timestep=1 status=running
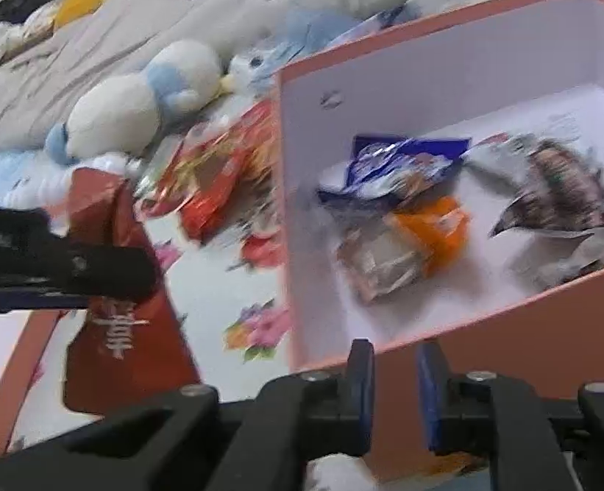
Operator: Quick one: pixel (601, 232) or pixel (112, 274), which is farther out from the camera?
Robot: Pixel (601, 232) is farther.
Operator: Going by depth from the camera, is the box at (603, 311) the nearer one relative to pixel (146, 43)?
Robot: Yes
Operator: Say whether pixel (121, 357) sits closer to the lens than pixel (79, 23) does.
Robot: Yes
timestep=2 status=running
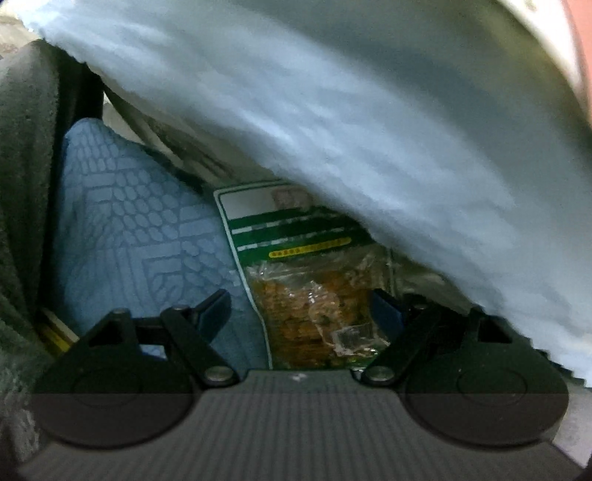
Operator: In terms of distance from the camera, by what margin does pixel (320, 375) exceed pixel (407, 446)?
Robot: Roughly 1 inch.
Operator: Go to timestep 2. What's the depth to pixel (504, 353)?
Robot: 2 inches from the camera.
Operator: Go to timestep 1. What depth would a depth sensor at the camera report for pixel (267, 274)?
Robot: The depth is 18 inches.
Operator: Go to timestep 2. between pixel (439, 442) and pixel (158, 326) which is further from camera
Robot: Pixel (158, 326) is the more distant one.
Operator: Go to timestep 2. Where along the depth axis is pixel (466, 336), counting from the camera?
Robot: Pixel (466, 336) sits about 3 inches away.
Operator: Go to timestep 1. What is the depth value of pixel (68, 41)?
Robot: It's about 46 inches away.
